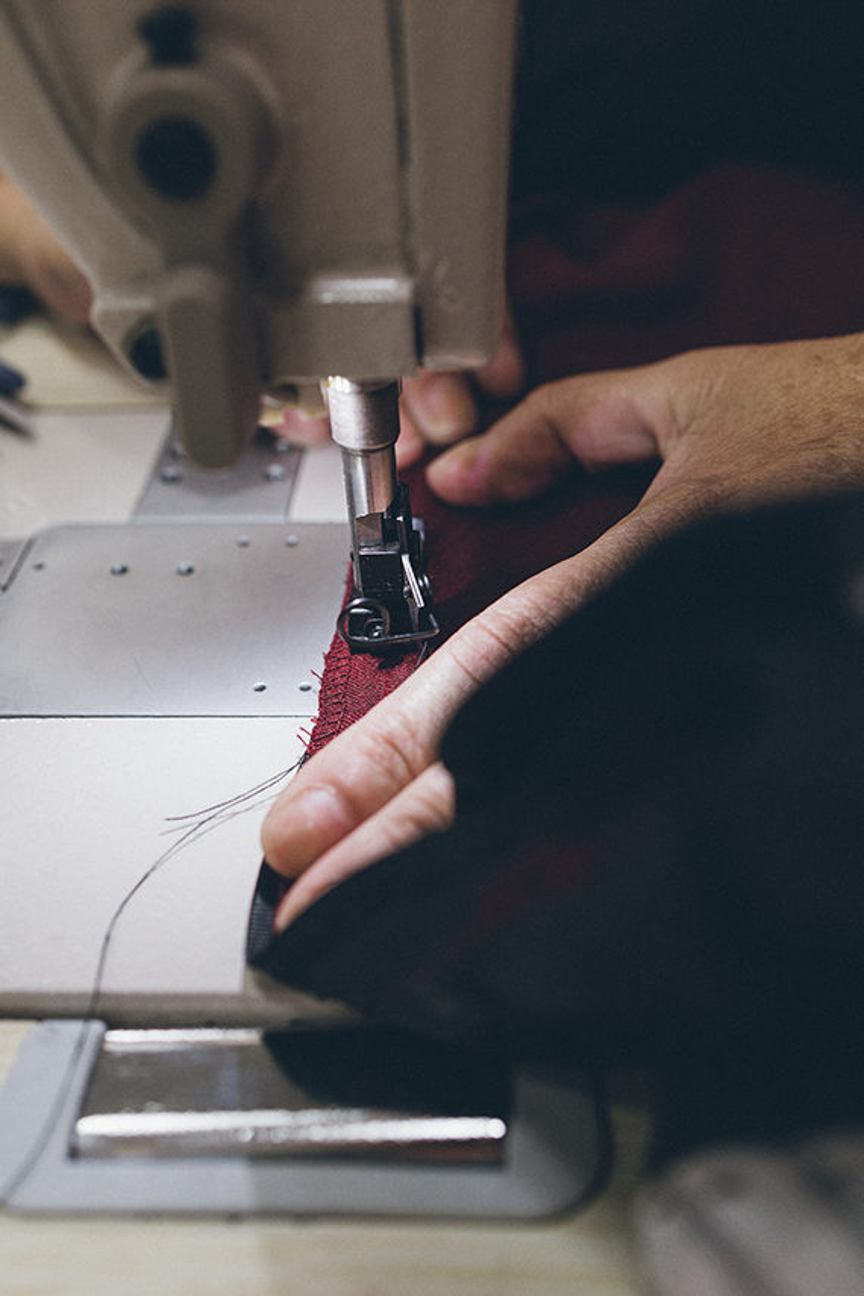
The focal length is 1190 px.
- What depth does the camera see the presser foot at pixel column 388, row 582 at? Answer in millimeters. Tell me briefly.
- That's 248 millimetres.
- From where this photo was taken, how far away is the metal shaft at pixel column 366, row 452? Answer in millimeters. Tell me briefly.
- It's 218 millimetres away.
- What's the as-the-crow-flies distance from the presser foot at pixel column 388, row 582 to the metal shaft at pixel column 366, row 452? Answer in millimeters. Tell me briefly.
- About 37 millimetres apart.
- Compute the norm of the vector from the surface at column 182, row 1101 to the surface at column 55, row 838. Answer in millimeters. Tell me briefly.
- Straight line: 61 millimetres.
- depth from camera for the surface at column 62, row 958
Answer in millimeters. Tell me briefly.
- That's 208 millimetres.
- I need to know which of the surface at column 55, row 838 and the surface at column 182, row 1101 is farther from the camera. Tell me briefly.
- The surface at column 55, row 838, it's more distant.
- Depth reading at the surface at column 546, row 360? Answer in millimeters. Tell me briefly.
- It's about 337 millimetres away.
